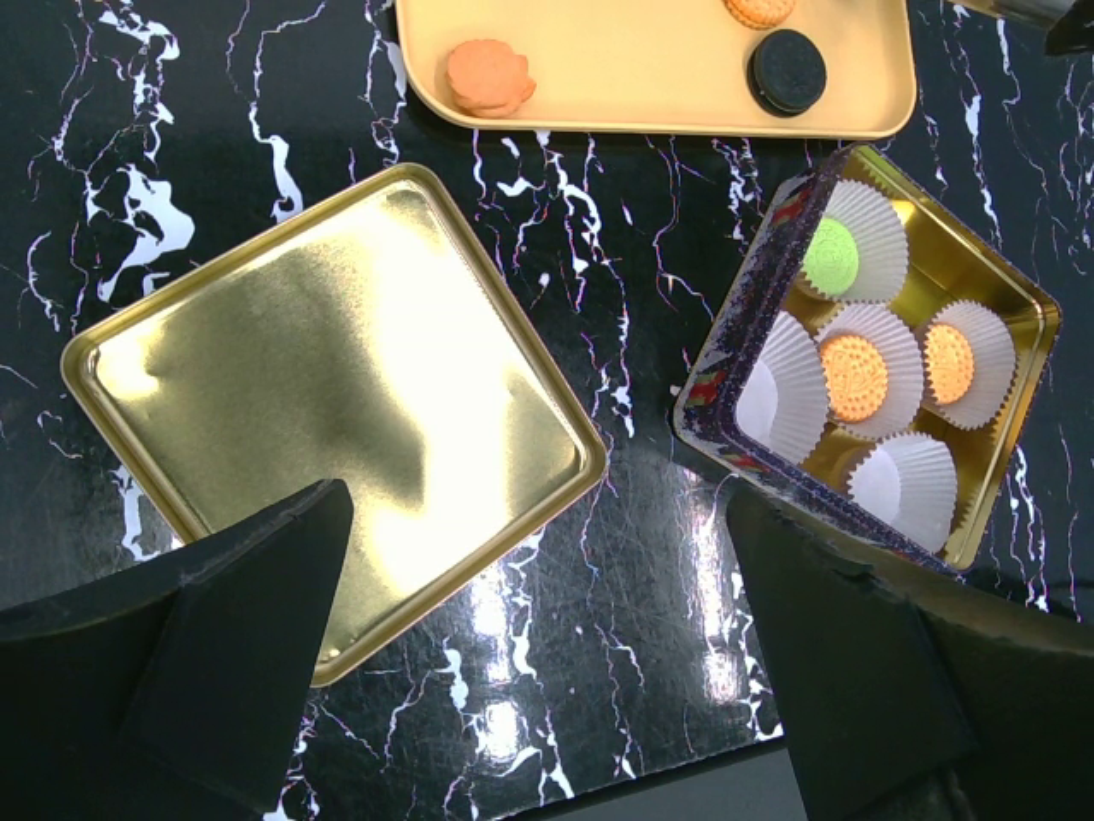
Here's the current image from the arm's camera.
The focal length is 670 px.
Operator: what depth is the flower-shaped orange cookie located at [489, 74] at
No need to be exact.
Robot: Roughly 308 mm.
Operator: what depth is the green cookie located at [833, 253] at
No need to be exact.
Robot: Roughly 373 mm.
Operator: what depth is the lid located at [344, 426] at
No need to be exact.
Robot: Roughly 300 mm.
Operator: what depth is the tin located at [1009, 307] at
No need to be exact.
Robot: Roughly 384 mm.
Operator: what depth is the tray located at [650, 77] at
No need to be exact.
Robot: Roughly 354 mm.
Operator: what depth is the black cookie located at [787, 70] at
No need to be exact.
Robot: Roughly 368 mm.
